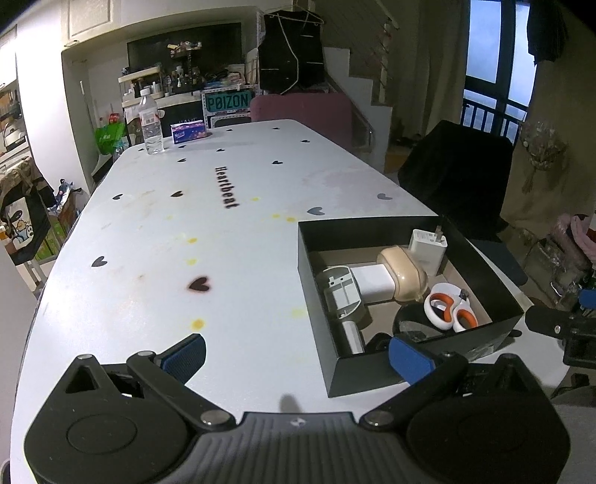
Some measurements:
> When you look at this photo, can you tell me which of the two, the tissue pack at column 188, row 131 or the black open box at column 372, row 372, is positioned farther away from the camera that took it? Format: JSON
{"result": "tissue pack"}
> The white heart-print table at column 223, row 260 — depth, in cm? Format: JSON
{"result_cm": 35.5}
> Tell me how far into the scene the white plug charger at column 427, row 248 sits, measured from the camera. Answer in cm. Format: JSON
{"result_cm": 30.7}
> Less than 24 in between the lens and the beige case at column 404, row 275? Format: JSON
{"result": true}
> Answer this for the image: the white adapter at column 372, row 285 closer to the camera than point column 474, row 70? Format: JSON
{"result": true}
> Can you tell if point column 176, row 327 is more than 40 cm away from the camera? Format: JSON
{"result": false}
